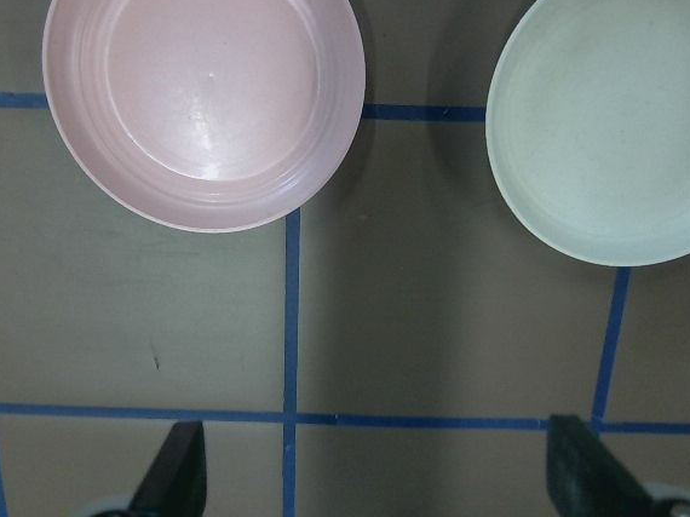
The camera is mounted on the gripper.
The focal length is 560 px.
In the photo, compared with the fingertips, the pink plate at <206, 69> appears higher.
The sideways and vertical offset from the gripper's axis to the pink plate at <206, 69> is 9.4 centimetres left and 13.7 centimetres up.
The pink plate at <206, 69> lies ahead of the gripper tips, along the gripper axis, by 22.4 centimetres.
